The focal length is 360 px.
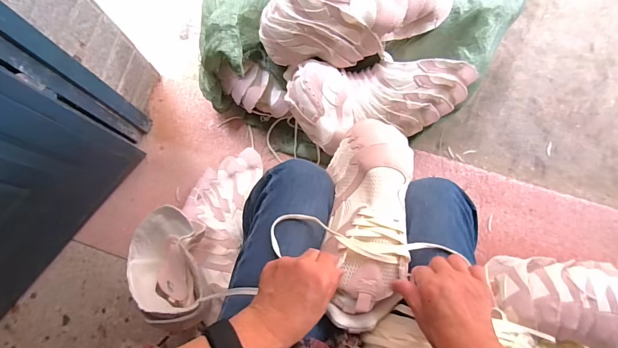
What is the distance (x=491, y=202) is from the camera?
90.9 cm

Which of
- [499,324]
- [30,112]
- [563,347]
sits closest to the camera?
[30,112]

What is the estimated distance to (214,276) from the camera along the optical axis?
0.708m

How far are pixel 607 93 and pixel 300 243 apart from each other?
1.069 metres

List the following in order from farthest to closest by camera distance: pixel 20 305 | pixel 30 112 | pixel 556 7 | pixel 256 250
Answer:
pixel 556 7
pixel 20 305
pixel 30 112
pixel 256 250

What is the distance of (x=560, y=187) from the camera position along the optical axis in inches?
36.49

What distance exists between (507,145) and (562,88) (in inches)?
10.28

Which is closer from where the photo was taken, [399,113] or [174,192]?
[399,113]

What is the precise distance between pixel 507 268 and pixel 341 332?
0.505m

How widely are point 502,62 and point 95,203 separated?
1.169m

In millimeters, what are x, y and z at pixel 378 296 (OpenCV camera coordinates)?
(82, 145, 421)

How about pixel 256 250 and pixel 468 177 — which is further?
pixel 468 177

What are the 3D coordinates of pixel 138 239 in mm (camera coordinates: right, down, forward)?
(-318, 123, 679)

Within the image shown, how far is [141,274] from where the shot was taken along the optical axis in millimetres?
667

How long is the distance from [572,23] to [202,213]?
118.6 centimetres

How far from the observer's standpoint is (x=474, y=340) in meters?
0.330

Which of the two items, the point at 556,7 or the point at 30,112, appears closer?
the point at 30,112

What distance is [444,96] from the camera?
0.767 meters

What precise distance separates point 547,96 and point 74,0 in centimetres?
116.9

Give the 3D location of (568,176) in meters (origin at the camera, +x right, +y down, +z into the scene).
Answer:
(0.686, 0.007, 0.938)

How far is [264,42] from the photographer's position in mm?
789

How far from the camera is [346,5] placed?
685mm

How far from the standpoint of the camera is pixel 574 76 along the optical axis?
1.023 meters
